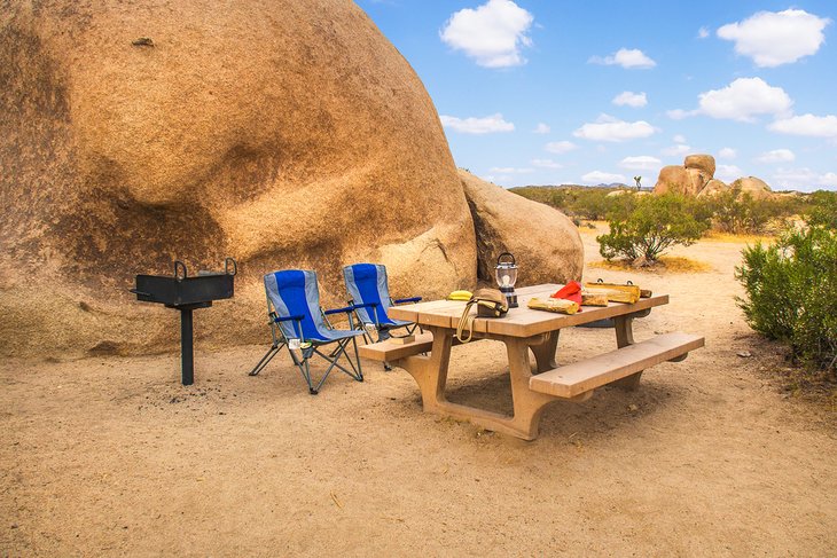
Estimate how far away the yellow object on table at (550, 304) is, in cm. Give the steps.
Opposite edges: (528, 301), (579, 309)
Real size: about 35.2 cm
Apparent size = sqrt((579 - 528)^2 + (309 - 301)^2) = 52 px
Focal length: about 650 px
Distance from the camera = focal length * real size / apparent size = 650 * 35.2 / 52 = 440.0 cm
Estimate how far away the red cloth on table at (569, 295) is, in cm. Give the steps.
Opposite edges: (550, 295), (580, 310)
Real size: about 24.4 cm
Apparent size = sqrt((580 - 550)^2 + (310 - 295)^2) = 34 px
Distance from the camera = focal length * real size / apparent size = 650 * 24.4 / 34 = 466.5 cm
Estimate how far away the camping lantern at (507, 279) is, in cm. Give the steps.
Opposite edges: (508, 251), (508, 307)
Real size: about 39.3 cm
Apparent size = 307 - 251 = 56 px
Distance from the camera = focal length * real size / apparent size = 650 * 39.3 / 56 = 456.2 cm
